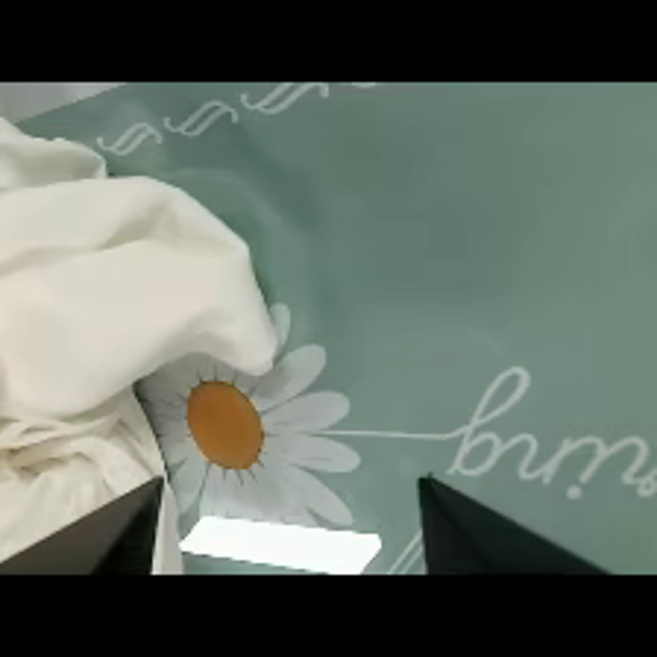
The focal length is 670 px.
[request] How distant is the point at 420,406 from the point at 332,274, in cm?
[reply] ~5.5 centimetres
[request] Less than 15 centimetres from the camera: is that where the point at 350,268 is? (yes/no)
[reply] No.
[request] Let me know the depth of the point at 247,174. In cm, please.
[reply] Estimated at 23.9 centimetres.
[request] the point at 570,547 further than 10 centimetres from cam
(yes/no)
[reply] Yes.
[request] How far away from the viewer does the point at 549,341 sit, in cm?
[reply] 20.1 centimetres from the camera.
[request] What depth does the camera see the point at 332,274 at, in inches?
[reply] Maybe 9.2 inches.
